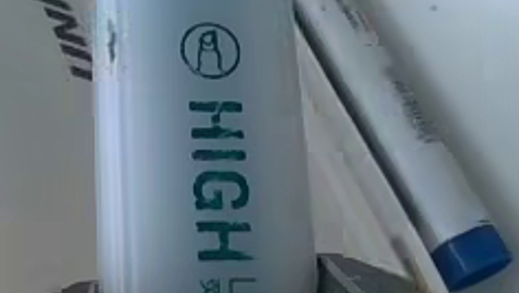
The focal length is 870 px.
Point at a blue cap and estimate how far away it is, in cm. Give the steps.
Position in the image: (476, 256)
Endpoints: (441, 272), (502, 242)
Size in the image = √((502 - 441)² + (272 - 242)²) = 68 px
Real size ≈ 1.2 cm
Distance = focal length × real size / size in the image = 870 × 1.2 / 68 = 15.4 cm
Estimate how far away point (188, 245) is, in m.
0.098
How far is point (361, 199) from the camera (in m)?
0.163
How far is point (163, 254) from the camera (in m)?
0.098
